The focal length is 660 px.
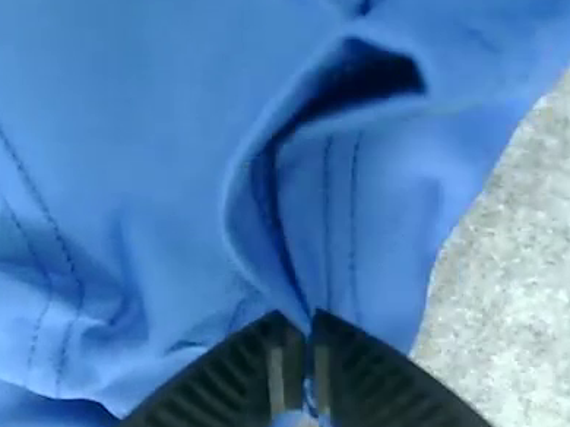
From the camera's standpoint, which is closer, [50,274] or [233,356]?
[233,356]

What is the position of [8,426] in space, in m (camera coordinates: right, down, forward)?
(-0.060, 0.046, 0.149)

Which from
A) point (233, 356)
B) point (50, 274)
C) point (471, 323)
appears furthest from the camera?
point (471, 323)

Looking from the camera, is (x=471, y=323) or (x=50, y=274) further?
(x=471, y=323)

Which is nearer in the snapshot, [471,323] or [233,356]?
[233,356]

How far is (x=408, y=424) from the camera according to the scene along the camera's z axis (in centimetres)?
9.6

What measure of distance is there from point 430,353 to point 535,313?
0.027 meters

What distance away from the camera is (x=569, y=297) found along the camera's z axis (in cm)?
15.1

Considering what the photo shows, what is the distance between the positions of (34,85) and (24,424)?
0.074 metres

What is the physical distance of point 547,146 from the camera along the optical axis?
13.7cm

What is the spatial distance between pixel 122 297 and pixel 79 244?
0.013 metres

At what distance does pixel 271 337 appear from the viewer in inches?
4.75

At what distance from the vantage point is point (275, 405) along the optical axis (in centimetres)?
12.0

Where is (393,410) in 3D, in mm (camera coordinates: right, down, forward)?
(17, 30, 100)

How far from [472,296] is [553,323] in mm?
21

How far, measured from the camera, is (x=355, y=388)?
10.7cm

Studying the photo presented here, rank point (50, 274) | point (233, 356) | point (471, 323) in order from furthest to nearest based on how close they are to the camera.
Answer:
point (471, 323)
point (50, 274)
point (233, 356)

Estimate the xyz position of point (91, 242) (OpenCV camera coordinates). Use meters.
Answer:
(-0.038, 0.006, 0.134)

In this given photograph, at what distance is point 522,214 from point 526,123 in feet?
0.069

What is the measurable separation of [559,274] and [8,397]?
0.126 meters

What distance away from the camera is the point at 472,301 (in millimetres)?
154

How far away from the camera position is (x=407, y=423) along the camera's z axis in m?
0.097

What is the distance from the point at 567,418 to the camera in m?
0.166
